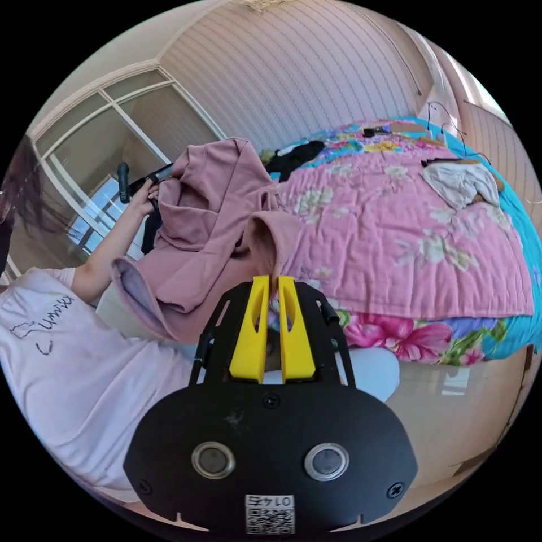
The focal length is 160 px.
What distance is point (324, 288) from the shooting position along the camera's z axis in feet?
1.298

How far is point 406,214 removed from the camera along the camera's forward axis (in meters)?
0.361

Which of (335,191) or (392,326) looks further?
(335,191)

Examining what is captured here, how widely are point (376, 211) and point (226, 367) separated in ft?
1.881

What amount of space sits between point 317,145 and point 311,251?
118.2 cm

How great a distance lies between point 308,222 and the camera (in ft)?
1.885

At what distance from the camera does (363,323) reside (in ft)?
1.050

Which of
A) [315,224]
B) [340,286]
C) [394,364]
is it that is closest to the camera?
[394,364]

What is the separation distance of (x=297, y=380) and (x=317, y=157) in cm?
135.1

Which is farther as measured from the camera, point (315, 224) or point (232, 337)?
point (315, 224)

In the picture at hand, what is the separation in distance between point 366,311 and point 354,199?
434 millimetres

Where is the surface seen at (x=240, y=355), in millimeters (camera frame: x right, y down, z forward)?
(-14, 35, 64)

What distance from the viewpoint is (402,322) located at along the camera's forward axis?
0.869 feet

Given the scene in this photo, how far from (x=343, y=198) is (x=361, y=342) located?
0.529 meters

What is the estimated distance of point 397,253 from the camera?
0.324 meters

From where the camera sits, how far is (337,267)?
1.341ft

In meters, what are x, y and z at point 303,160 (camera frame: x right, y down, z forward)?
(0.238, -0.893, 1.020)

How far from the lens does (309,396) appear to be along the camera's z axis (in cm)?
4.4

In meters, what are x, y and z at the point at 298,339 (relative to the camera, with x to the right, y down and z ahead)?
(0.012, 0.030, 0.071)

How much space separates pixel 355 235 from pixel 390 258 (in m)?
0.134

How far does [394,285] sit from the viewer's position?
0.976ft

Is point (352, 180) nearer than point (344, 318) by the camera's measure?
No

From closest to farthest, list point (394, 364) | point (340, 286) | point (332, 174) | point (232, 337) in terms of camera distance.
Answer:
point (232, 337) → point (394, 364) → point (340, 286) → point (332, 174)
